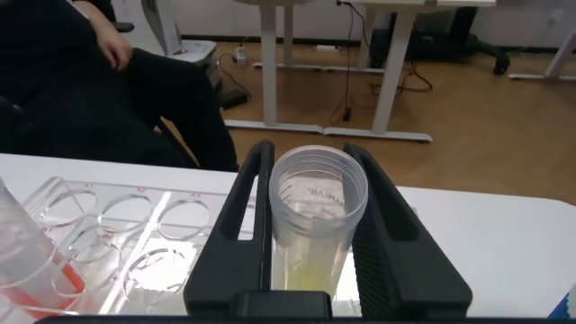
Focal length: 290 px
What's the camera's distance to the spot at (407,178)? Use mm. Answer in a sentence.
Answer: The estimated depth of the spot at (407,178) from the camera is 1355 mm.
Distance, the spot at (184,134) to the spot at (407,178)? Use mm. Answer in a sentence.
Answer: A string stretched from the spot at (184,134) to the spot at (407,178) would measure 995 mm.
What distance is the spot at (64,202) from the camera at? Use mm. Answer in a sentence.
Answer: The camera is separated from the spot at (64,202) by 183 mm.
